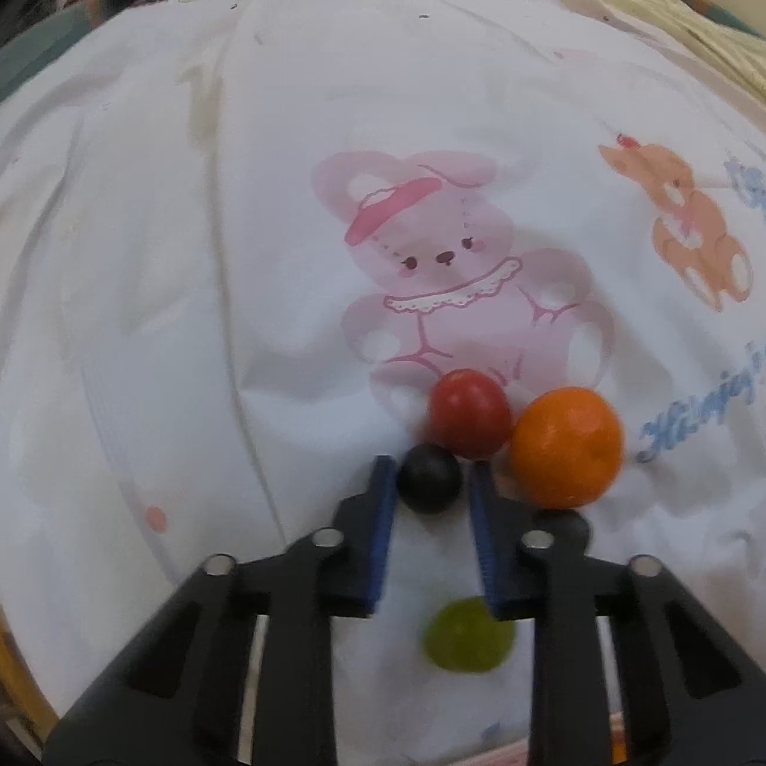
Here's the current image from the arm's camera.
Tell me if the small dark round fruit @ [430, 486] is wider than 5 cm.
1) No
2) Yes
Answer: 1) No
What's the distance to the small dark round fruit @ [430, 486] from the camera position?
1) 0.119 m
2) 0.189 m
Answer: 1) 0.119 m
